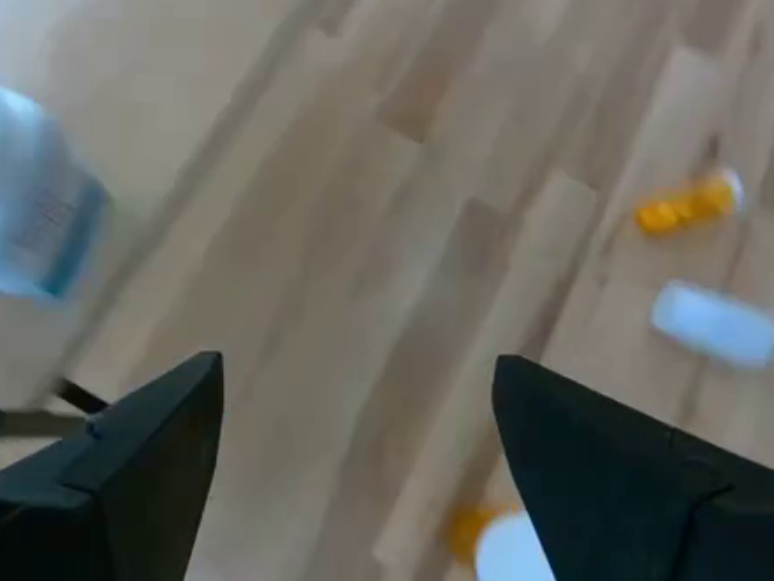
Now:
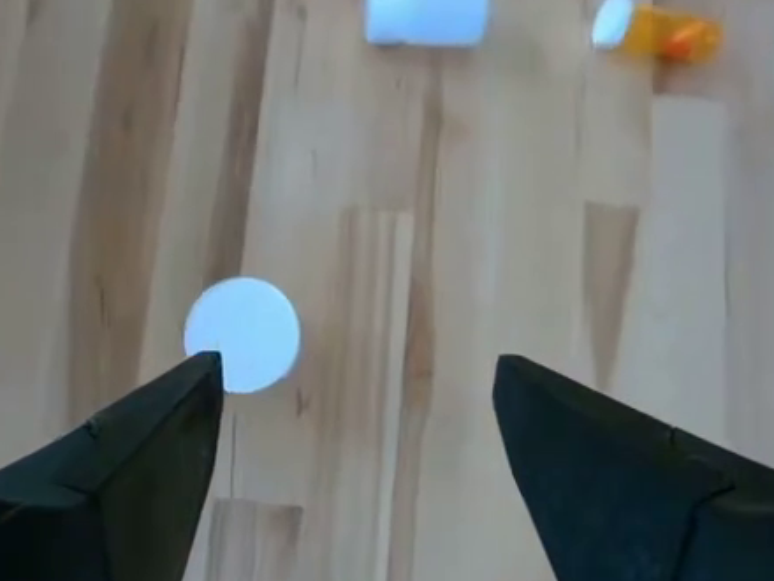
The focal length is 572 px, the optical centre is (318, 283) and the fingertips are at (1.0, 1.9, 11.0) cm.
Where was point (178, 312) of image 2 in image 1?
[431, 492]
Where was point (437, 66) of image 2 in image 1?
[701, 367]
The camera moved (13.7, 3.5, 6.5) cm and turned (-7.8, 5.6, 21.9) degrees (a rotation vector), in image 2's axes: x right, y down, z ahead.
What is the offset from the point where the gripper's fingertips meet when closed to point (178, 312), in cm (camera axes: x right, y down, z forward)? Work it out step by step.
In image 1: (431, 492)
Lens distortion: small
Corrected for the turn = (431, 492) rotated by (7.8, -5.6, -21.9) degrees = (424, 363)
Shift in x = 424 - 178 = 246 px
Pixels from centre = 424 - 318 = 106 px
Depth = (focal length * move right - pixels from centre * move ahead) / shift = (572 * 13.7 - 106 * 6.5) / 246 = (7836.4 - 689) / 246 = 7147.4 / 246 = 29.1 cm
Right of the camera = (x - centre x) * depth / focal length = (178 - 318) * 29.1 / 572 = -7.1 cm
Down from the camera = (y - centre y) * depth / focal length = (312 - 283) * 29.1 / 572 = 1.5 cm
Offset = (right, down, depth) - fingertips = (-7.1, 1.5, 29.1) - (1.0, 1.9, 11.0) = (-8.1, -0.4, 18.1) cm
Between the fingers? no
